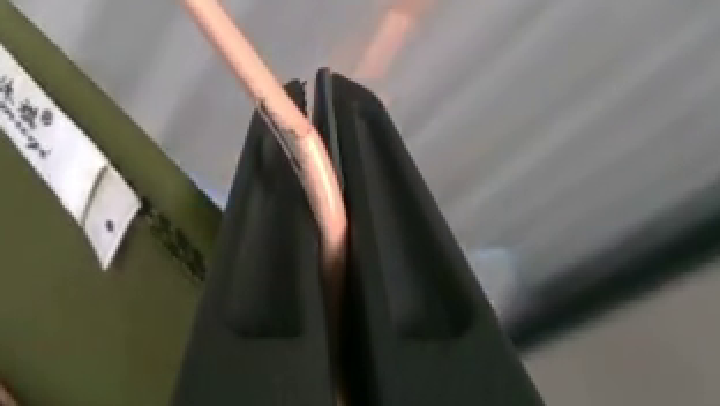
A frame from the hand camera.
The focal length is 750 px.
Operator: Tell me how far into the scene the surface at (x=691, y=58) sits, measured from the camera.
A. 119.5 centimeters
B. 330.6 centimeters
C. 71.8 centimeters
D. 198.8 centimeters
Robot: A
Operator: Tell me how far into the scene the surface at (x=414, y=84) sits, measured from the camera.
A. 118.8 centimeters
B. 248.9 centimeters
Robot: A
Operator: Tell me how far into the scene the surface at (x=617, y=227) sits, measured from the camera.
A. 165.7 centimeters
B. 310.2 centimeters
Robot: A
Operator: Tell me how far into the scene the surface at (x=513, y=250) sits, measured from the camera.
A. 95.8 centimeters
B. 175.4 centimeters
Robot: B
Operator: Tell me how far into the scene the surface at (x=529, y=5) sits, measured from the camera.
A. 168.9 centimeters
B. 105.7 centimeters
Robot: B
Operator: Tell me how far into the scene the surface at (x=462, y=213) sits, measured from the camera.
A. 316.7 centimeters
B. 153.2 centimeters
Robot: B
